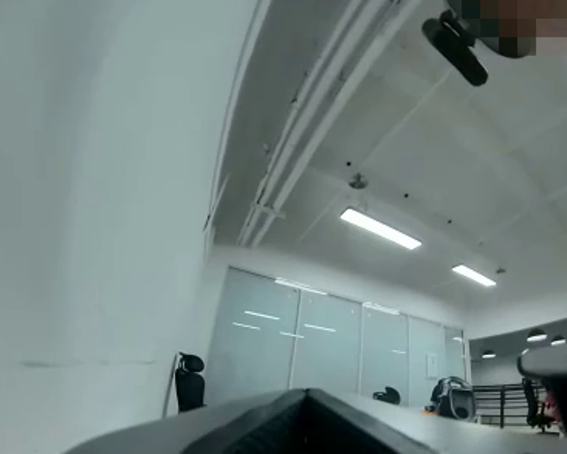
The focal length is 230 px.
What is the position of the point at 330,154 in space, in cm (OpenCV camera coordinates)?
(56.0, -89.8, 283.3)

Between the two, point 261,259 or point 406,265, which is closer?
point 261,259

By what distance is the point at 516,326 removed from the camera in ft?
10.46

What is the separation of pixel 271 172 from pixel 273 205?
1.390 feet

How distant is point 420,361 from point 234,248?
3442 mm

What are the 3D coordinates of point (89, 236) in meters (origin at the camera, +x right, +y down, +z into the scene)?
(-0.293, 0.001, 0.305)

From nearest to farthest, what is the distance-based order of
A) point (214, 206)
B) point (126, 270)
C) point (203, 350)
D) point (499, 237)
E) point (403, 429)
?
point (403, 429) < point (126, 270) < point (214, 206) < point (203, 350) < point (499, 237)

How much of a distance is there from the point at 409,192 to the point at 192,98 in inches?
123.87

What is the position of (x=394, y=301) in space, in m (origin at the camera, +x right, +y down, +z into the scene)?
(1.835, 1.183, 3.461)

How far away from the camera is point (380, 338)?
3005 millimetres

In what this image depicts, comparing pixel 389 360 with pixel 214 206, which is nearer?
pixel 214 206

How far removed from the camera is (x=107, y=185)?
33.1 centimetres

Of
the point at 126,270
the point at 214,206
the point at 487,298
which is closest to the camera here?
the point at 126,270

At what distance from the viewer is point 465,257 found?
12.434 feet

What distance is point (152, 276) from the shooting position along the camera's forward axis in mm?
702

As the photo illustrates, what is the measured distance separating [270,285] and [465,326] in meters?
4.42

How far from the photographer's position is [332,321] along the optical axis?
2.91 m

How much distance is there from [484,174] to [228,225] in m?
3.49

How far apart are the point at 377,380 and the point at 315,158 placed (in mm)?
3103

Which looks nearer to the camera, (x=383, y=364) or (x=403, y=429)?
(x=403, y=429)

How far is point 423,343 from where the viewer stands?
323.7 centimetres

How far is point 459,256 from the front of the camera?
376.3cm

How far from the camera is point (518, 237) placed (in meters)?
3.20
